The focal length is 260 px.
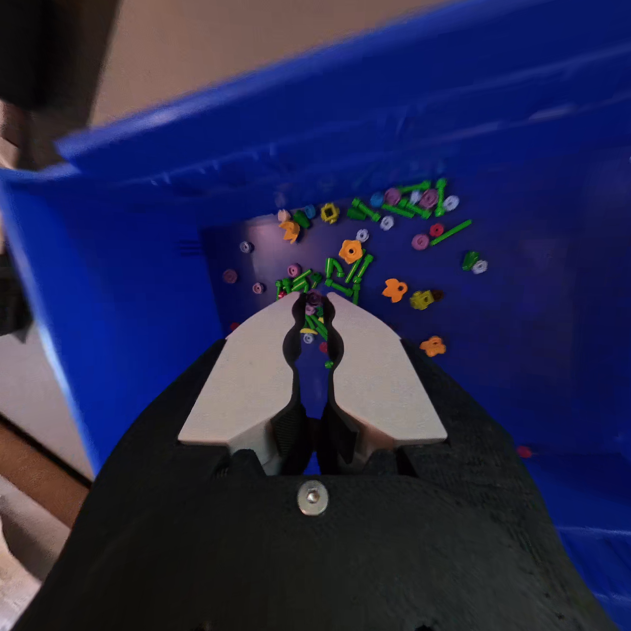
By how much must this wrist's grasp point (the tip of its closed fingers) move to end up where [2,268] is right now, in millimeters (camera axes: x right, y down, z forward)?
(-256, -29, 74)

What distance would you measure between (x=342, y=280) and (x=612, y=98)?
13.2 centimetres

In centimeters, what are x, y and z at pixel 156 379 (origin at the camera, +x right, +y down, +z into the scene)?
(-9.0, 3.6, 14.9)

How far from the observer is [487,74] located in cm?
7.3

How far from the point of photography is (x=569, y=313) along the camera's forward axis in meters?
0.156

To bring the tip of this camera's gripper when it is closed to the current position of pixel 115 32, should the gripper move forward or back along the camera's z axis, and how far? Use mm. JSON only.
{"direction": "forward", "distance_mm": 29}

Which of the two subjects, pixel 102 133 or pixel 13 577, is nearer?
pixel 102 133

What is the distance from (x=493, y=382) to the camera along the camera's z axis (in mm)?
174

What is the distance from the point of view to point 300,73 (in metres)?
0.064

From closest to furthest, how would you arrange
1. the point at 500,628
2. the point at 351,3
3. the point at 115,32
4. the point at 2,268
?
the point at 500,628 → the point at 351,3 → the point at 115,32 → the point at 2,268

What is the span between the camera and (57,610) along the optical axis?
0.040m

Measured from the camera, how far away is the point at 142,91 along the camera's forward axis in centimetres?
17.8

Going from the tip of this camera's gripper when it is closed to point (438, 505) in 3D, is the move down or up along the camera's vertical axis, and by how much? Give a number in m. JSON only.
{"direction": "down", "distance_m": 0.044}

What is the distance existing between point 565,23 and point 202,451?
12.9 centimetres

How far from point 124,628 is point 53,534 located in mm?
363

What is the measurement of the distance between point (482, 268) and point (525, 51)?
0.107m

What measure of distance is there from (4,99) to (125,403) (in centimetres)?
22.5

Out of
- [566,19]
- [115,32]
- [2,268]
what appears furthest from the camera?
[2,268]

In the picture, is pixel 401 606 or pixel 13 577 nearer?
pixel 401 606

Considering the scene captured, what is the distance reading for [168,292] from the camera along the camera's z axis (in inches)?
6.35

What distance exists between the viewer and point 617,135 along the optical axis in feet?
0.406

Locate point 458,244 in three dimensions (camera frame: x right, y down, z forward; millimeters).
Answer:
(86, -43, 159)

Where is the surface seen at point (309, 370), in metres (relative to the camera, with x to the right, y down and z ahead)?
(-0.004, 0.042, 0.200)

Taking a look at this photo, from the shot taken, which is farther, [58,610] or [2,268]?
[2,268]

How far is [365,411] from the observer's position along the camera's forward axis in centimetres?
6.9

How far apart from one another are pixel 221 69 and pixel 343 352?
0.195 meters

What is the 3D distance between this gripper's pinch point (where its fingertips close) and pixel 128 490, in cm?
10.7
